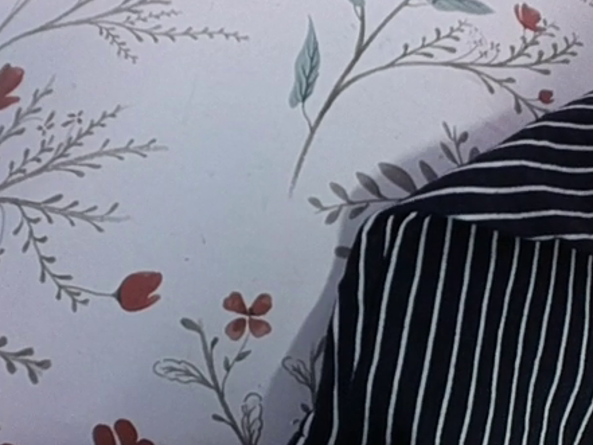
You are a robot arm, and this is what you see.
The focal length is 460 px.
- What's the depth of the point at (x=373, y=409) in this frame in cm? Digits only.
= 9.6
- What depth would a depth sensor at the camera report for the point at (x=49, y=408) in cm? Digits only.
= 9.4
- Depth reading at the point at (x=385, y=261) in cm? Digits only.
= 10.4
- Say the depth of the point at (x=515, y=403). Report lengths in cm. Digits only.
= 9.9
